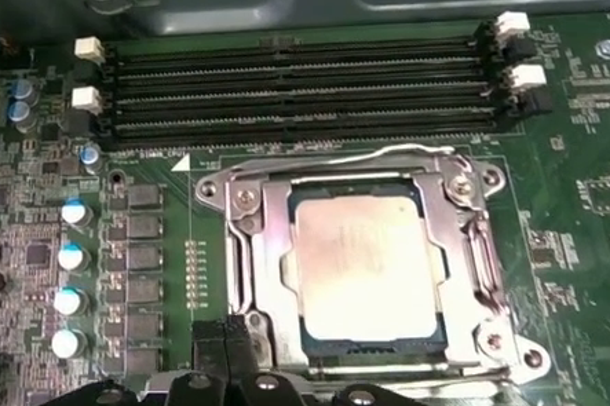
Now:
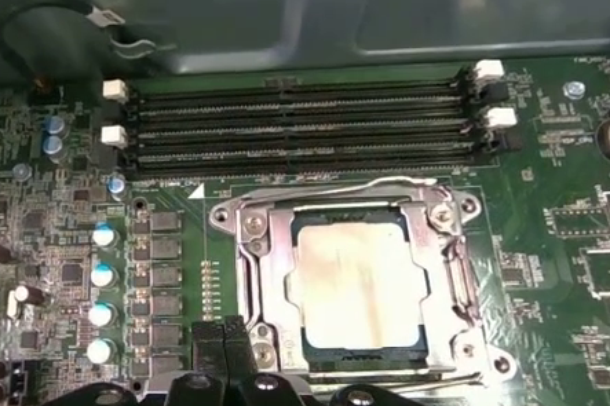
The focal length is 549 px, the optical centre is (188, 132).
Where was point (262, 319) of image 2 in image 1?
[254, 307]
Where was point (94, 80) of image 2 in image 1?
[68, 41]
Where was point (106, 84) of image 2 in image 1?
[79, 42]
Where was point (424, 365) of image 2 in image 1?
[443, 359]
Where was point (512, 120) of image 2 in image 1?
[541, 78]
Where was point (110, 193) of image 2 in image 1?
[83, 165]
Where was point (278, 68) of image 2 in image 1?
[274, 27]
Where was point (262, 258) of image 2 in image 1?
[254, 236]
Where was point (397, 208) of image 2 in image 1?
[409, 180]
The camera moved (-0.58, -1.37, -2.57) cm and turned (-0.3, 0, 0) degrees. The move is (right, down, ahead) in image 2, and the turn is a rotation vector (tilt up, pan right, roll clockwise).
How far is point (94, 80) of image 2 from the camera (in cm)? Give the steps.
In image 1: (68, 41)
Lens distortion: small
With the camera's turn undone = (68, 41) rotated by (0.3, 0, 0) degrees = (68, 38)
Disparity in y = 38 - 80 = -42 px
Pixels from centre = 38 - 132 = -94 px
Depth = (focal length × move down - pixels from centre × move ahead) / disparity = (549 × (-1.37) - (-94) × (-2.57)) / (-42) = (-752.13 - 241.58) / (-42) = -993.71 / (-42) = 23.7 cm
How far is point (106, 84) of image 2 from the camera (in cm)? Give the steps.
In image 1: (79, 42)
Lens distortion: small
With the camera's turn undone = (79, 42) rotated by (0.3, 0, 0) degrees = (79, 39)
Disparity in y = 39 - 84 = -45 px
Pixels from centre = 39 - 132 = -93 px
Depth = (focal length × move down - pixels from centre × move ahead) / disparity = (549 × (-1.37) - (-93) × (-2.57)) / (-45) = (-752.13 - 239.01) / (-45) = -991.14 / (-45) = 22.0 cm
